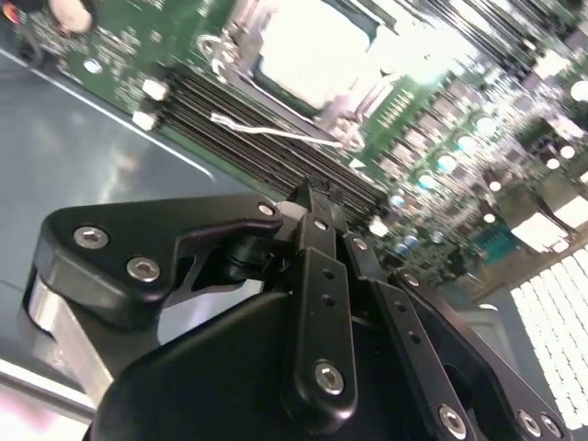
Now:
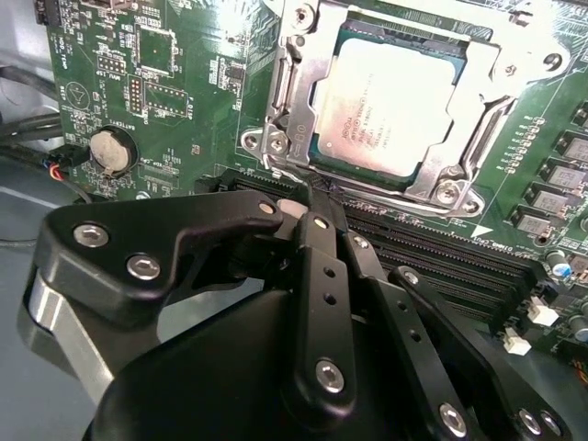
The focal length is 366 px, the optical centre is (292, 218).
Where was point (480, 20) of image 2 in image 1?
[390, 11]
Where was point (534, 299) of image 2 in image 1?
[375, 216]
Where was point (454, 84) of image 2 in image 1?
[365, 52]
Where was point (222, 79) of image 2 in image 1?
out of view
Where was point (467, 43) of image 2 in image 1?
[378, 24]
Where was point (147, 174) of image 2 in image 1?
[102, 44]
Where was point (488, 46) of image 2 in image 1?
[391, 32]
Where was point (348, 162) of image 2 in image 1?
[280, 85]
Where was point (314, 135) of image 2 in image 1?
[259, 56]
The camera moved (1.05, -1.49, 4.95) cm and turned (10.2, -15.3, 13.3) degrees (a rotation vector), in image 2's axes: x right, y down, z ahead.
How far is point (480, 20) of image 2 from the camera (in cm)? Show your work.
Same point in image 1: (390, 11)
Lens distortion: small
With the camera's turn undone = (390, 11) rotated by (-10.2, 15.3, -13.3) degrees = (445, 48)
Disparity in x = 445 - 480 = -35 px
Pixels from centre = 445 - 292 = 153 px
Depth = (focal length * move right - pixels from centre * move ahead) / disparity = (366 * 1.05 - 153 * 4.95) / (-35) = (384.3 - 757.35) / (-35) = -373.05 / (-35) = 10.7 cm
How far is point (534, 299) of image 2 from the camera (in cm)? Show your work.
Same point in image 1: (375, 216)
Lens distortion: small
With the camera's turn undone = (375, 216) rotated by (-10.2, 15.3, -13.3) degrees = (493, 251)
Disparity in y = 251 - 299 = -48 px
Pixels from centre = 251 - 218 = 33 px
Depth = (focal length * move down - pixels from centre * move ahead) / disparity = (366 * (-1.49) - 33 * 4.95) / (-48) = (-545.34 - 163.35) / (-48) = -708.69 / (-48) = 14.8 cm
